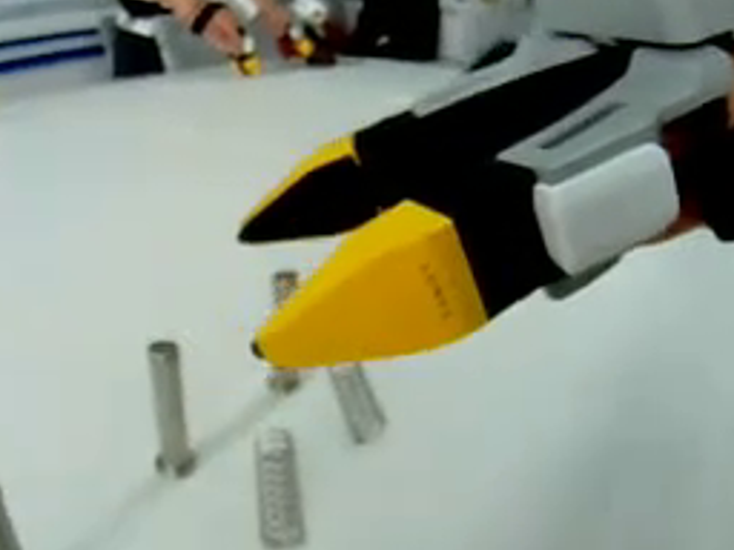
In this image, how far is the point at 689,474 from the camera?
249mm

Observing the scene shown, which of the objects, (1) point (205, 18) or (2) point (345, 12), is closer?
(1) point (205, 18)

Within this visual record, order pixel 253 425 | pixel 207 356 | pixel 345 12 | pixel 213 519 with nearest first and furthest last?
1. pixel 213 519
2. pixel 253 425
3. pixel 207 356
4. pixel 345 12

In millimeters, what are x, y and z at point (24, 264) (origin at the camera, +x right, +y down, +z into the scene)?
(-238, -9, 378)

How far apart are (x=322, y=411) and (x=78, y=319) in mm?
157

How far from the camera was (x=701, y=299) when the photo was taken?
424mm

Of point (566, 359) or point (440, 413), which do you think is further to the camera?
point (566, 359)

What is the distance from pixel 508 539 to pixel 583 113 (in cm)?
15.5

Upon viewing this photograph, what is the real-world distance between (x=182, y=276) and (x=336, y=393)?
0.16 m

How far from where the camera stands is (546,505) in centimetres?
22.9

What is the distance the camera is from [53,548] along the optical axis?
7.05 inches

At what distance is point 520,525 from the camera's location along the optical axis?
21.8cm

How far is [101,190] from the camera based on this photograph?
529 millimetres

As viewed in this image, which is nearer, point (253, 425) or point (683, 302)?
point (253, 425)

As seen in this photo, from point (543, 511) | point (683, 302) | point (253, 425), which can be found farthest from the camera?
point (683, 302)

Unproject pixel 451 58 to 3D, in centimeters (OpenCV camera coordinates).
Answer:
(38.6, -89.1, 242.7)

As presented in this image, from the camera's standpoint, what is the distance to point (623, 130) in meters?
0.12

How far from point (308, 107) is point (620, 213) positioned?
88.9cm

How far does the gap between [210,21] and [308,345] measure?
48.35 inches

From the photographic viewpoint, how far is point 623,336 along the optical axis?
0.36 m

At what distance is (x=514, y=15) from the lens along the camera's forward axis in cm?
264.4

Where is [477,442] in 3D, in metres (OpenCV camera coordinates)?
(0.051, 0.073, 0.262)

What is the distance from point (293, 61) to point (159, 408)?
59.84 inches
